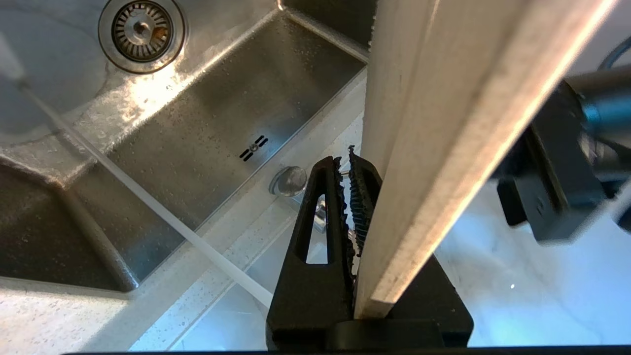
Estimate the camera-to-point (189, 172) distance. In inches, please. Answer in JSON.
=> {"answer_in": 18.8}
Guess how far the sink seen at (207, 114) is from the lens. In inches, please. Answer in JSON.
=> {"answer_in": 20.1}
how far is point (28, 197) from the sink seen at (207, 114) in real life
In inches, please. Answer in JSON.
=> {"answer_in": 10.0}
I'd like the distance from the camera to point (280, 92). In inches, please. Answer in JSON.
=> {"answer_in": 20.7}
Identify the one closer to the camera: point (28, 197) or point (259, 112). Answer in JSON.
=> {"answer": "point (28, 197)"}
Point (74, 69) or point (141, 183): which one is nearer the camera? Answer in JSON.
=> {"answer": "point (74, 69)"}
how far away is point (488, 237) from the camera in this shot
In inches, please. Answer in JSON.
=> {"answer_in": 20.3}
